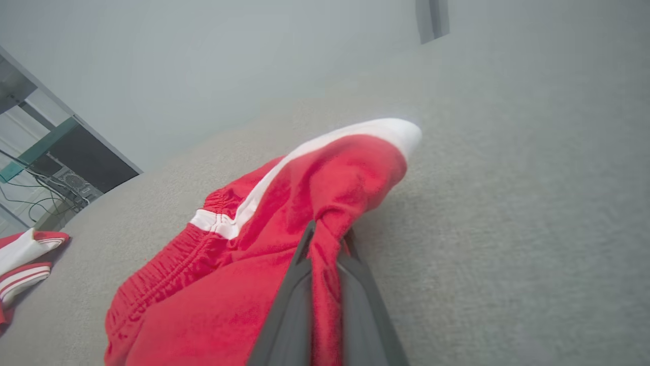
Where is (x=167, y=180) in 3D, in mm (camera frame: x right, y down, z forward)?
(-231, -35, 367)

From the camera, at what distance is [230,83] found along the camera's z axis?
659mm

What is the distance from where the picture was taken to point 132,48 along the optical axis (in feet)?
1.936

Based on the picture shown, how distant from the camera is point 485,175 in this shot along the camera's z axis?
149 mm

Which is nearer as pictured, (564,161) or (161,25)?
(564,161)

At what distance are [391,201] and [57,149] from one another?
1.543 m

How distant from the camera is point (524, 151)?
14.9cm

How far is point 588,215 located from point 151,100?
0.883m

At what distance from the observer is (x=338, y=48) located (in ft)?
1.987

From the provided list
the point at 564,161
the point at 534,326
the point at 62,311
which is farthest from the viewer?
the point at 62,311

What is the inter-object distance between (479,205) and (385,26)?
0.602 metres

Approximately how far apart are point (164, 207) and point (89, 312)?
5.02 inches

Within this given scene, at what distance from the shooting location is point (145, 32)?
1.862 ft

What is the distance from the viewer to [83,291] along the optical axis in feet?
0.856

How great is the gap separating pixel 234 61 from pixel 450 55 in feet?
1.780

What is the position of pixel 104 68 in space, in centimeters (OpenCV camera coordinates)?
(-56.4, -34.7, 61.8)

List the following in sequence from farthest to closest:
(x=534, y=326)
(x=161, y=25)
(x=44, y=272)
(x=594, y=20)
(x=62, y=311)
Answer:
(x=161, y=25) → (x=44, y=272) → (x=62, y=311) → (x=594, y=20) → (x=534, y=326)

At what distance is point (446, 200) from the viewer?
0.491ft

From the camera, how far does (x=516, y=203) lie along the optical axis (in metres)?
0.132

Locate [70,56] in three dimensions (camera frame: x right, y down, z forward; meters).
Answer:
(-0.637, -0.370, 0.592)

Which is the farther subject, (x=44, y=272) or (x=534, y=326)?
(x=44, y=272)

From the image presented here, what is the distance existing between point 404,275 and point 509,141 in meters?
0.112

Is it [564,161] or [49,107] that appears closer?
[564,161]
